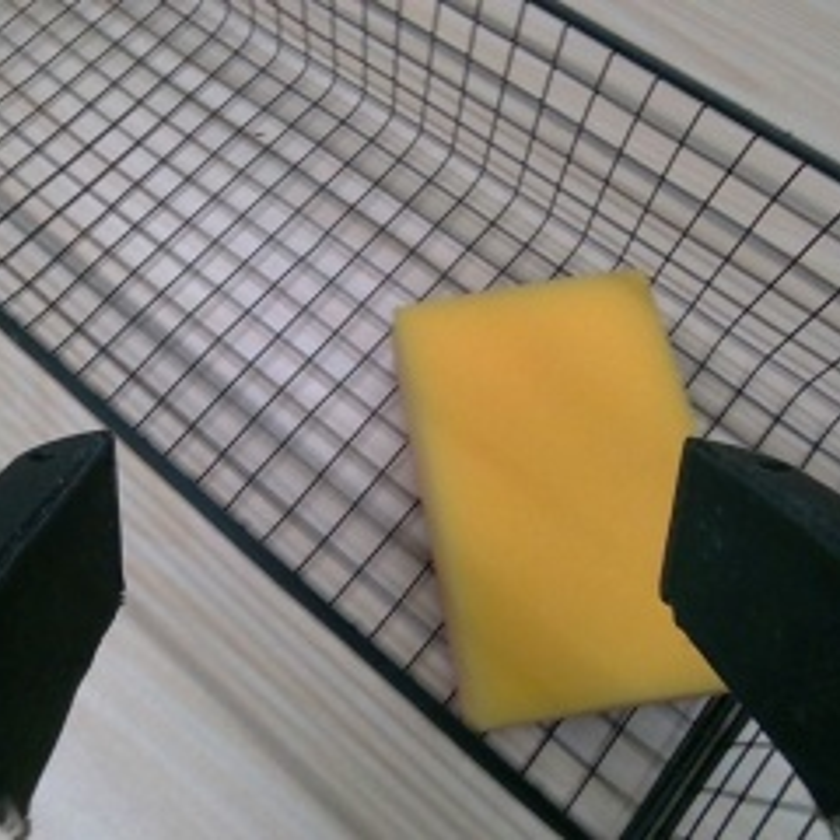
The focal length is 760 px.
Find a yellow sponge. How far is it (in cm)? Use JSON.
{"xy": [544, 393], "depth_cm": 19.3}
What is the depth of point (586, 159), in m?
0.256
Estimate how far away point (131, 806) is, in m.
0.196
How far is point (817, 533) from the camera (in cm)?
7.2
